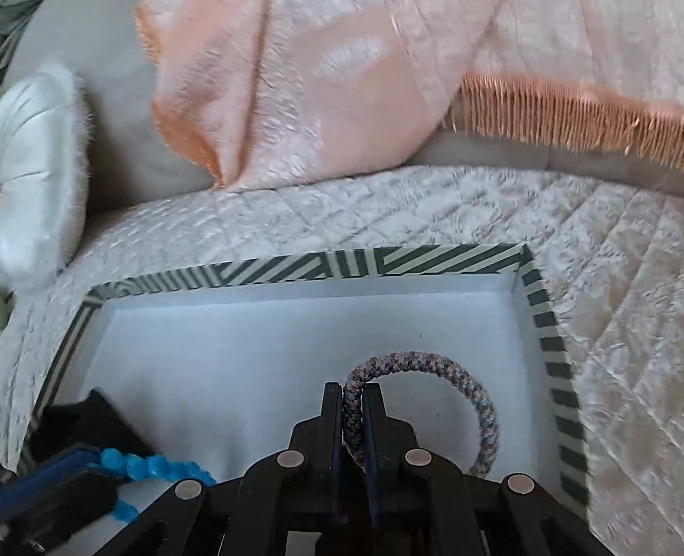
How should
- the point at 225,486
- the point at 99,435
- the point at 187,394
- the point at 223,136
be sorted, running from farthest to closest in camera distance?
the point at 223,136 > the point at 187,394 > the point at 99,435 > the point at 225,486

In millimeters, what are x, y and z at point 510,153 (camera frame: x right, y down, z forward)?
(144, -112, 245)

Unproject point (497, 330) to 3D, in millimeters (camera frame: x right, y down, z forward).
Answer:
(81, 26, 158)

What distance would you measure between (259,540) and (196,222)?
32.5 centimetres

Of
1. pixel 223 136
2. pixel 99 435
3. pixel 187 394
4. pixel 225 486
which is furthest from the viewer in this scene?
pixel 223 136

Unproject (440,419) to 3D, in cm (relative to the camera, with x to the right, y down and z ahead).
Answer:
(4.5, 6.4, 13.5)

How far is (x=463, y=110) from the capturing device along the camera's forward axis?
226 millimetres

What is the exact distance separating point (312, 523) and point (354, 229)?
0.208 meters

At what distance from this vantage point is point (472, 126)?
0.773 ft

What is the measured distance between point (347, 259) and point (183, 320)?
0.422 ft

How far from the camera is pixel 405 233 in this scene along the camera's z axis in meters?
0.229

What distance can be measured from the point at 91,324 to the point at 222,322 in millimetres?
139

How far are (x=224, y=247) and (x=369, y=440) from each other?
0.739 feet

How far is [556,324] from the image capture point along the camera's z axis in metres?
0.116

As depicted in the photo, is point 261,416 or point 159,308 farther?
point 159,308

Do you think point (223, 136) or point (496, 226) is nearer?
point (496, 226)

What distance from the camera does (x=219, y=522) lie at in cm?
5.8

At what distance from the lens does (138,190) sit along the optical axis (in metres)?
0.438

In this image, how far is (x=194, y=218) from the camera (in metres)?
0.330

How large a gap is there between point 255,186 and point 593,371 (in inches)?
13.06

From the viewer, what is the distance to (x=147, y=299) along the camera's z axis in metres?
0.225

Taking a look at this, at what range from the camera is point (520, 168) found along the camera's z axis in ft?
0.832
